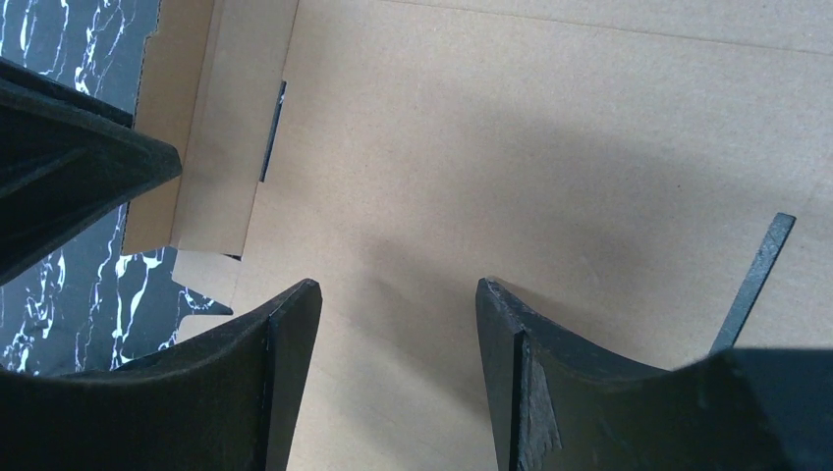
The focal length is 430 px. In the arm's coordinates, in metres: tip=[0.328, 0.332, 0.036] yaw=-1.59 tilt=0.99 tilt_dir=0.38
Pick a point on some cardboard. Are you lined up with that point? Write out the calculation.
Cardboard: pixel (568, 152)
Going straight down, the gripper lands at: (423, 284)
Error right in the picture ≈ 0.055 m
Error up in the picture ≈ 0.045 m
Picture right, in the arm's axes = (cos(yaw), sin(yaw)) = (cos(-1.59), sin(-1.59)) = (-0.019, -1.000)
Picture up, in the arm's axes = (-sin(yaw), cos(yaw)) = (1.000, -0.019)
Move = error right × picture right + error up × picture up = 0.055 × (-0.019, -1.000) + 0.045 × (1.000, -0.019) = (0.044, -0.056) m
Target = tip + move = (0.328, 0.332) + (0.044, -0.056) = (0.372, 0.276) m
Distance to move = √(0.044² + (-0.056)²) = 0.071 m
Lined up (within 0.02 m)? 0.071 ≥ 0.02, so no
